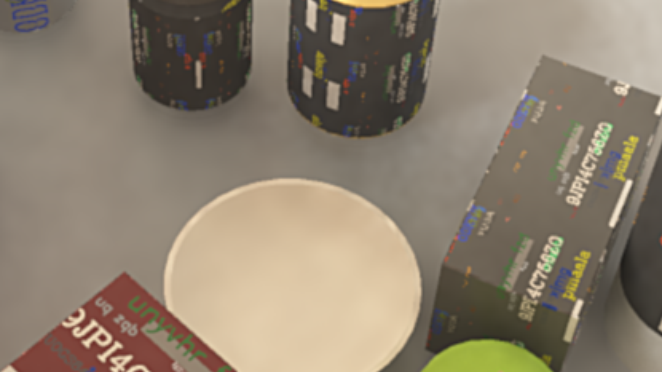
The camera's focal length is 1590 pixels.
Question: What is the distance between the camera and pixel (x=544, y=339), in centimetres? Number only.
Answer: 71.3

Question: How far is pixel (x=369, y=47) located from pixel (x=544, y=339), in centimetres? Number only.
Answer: 16.5

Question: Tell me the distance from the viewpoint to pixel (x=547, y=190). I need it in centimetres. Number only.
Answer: 72.8

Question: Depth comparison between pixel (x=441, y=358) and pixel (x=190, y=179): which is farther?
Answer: pixel (x=190, y=179)

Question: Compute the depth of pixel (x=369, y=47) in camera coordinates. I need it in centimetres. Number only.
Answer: 77.1

